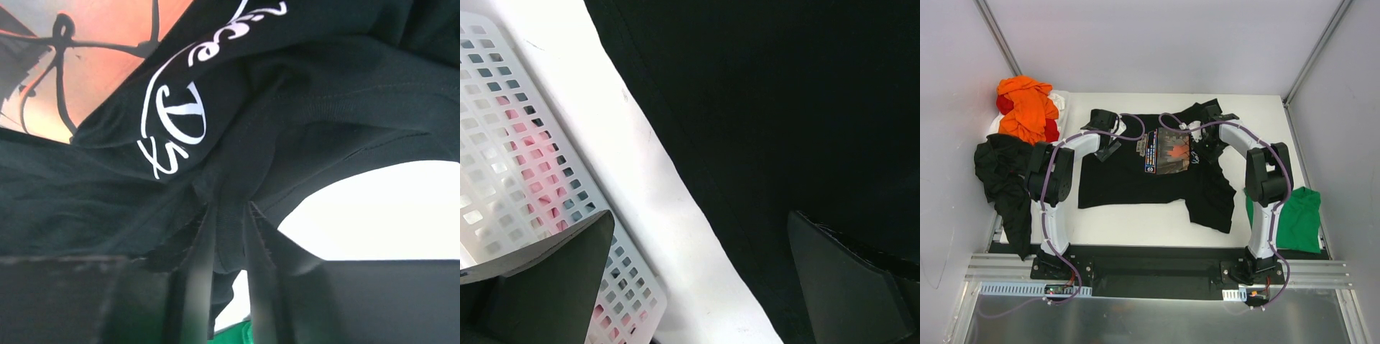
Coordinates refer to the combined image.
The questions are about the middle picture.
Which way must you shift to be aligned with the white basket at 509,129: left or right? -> Left.
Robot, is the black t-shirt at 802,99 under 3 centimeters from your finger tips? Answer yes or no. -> No.
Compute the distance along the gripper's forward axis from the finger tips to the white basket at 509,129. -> 7.3 centimeters.
